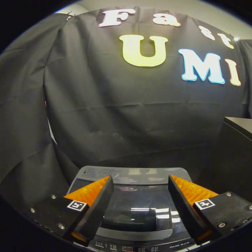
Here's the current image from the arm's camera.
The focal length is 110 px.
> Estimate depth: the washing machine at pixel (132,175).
0.337m
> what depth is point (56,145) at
0.618m
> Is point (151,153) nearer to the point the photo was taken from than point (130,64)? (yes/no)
No
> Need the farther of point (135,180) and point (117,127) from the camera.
Point (117,127)
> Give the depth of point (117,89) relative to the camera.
0.636m
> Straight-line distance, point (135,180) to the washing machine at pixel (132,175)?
0.024m
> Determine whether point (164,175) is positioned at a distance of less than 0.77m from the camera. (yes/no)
Yes
